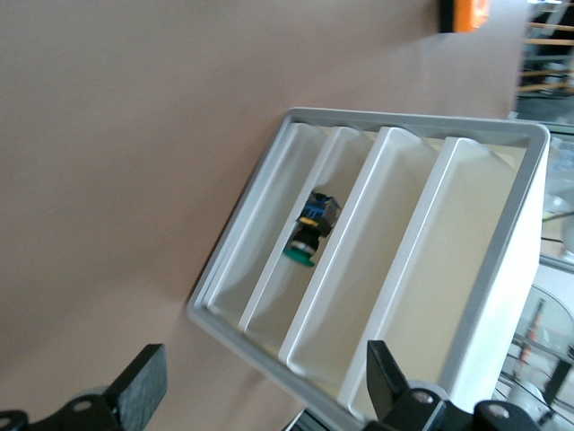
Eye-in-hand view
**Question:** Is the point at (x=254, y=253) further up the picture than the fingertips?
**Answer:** yep

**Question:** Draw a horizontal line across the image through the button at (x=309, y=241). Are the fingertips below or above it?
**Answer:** below

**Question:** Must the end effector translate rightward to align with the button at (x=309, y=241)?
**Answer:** yep

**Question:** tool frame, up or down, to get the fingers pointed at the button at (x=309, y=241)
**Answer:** up

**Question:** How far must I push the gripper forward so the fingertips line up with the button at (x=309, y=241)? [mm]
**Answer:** 211 mm

